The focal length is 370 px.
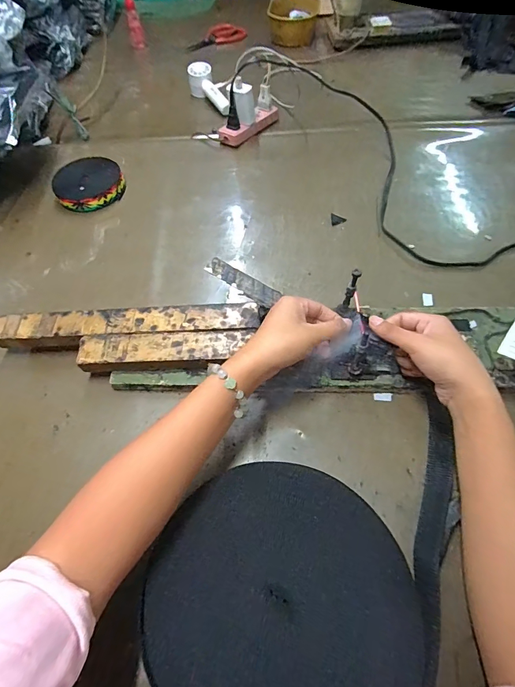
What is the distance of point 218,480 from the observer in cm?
36.5

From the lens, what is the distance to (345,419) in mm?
421

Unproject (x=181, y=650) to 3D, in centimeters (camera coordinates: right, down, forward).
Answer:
(-6.2, 24.5, 30.0)

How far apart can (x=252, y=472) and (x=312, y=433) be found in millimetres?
86

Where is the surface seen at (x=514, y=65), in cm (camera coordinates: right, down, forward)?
(58.9, -63.9, 83.9)

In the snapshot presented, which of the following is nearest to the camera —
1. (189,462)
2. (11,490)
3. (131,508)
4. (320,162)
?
(131,508)

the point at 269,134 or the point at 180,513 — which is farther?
the point at 269,134

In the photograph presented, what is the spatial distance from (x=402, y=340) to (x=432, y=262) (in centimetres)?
23.5

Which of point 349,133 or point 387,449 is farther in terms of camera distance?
point 349,133

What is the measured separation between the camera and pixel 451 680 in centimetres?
30.4

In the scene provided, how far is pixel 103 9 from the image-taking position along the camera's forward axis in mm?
1032

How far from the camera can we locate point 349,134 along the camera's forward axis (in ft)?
2.216

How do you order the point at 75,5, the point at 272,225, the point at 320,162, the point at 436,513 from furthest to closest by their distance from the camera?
1. the point at 75,5
2. the point at 320,162
3. the point at 272,225
4. the point at 436,513

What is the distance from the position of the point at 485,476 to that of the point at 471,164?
0.581 metres

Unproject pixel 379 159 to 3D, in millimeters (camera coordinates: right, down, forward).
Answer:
(215, -325, 645)

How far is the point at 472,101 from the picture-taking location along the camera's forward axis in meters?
0.773

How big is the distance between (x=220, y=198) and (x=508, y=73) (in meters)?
0.763

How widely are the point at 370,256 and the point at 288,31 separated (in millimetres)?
764

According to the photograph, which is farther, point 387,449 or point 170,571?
point 387,449

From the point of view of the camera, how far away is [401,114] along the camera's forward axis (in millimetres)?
776

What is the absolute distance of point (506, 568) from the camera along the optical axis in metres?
0.290

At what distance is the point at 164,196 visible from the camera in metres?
0.615

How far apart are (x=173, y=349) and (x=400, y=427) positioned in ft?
0.888
